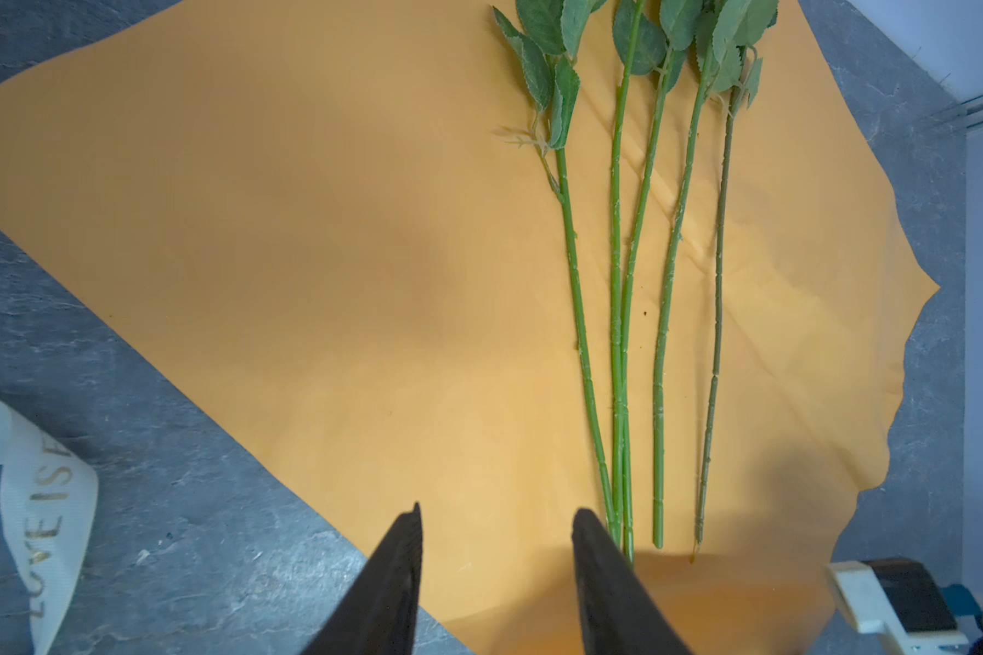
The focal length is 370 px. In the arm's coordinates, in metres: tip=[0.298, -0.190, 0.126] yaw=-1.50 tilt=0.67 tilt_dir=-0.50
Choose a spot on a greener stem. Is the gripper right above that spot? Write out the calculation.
Greener stem: pixel (560, 154)
Going straight down, the gripper lands at: (400, 444)
Gap right in the image ≈ 0.097 m
Gap up in the image ≈ 0.165 m
Image right, in the arm's axes = (cos(yaw), sin(yaw)) = (cos(-1.50), sin(-1.50)) = (0.071, -0.997)
Image up, in the arm's axes = (-sin(yaw), cos(yaw)) = (0.997, 0.071)
Move = gap right × image right + gap up × image up = 0.097 × (0.071, -0.997) + 0.165 × (0.997, 0.071) = (0.171, -0.085) m
Goal = tip + move = (0.298, -0.190) + (0.171, -0.085) = (0.469, -0.275) m
Length of the move = √(0.171² + (-0.085)²) = 0.191 m
Lined up (within 0.02 m)? 0.191 ≥ 0.02, so no
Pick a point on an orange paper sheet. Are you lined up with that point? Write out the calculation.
Orange paper sheet: pixel (257, 172)
Going straight down, the gripper lands at: (400, 444)
Gap right in the image ≈ -0.070 m
Gap up in the image ≈ 0.125 m
Image right, in the arm's axes = (cos(yaw), sin(yaw)) = (cos(-1.50), sin(-1.50)) = (0.071, -0.997)
Image up, in the arm's axes = (-sin(yaw), cos(yaw)) = (0.997, 0.071)
Move = gap right × image right + gap up × image up = -0.070 × (0.071, -0.997) + 0.125 × (0.997, 0.071) = (0.120, 0.079) m
Goal = tip + move = (0.298, -0.190) + (0.120, 0.079) = (0.418, -0.111) m
Length of the move = √(0.120² + 0.079²) = 0.144 m
Lined up (within 0.02 m)? 0.144 ≥ 0.02, so no
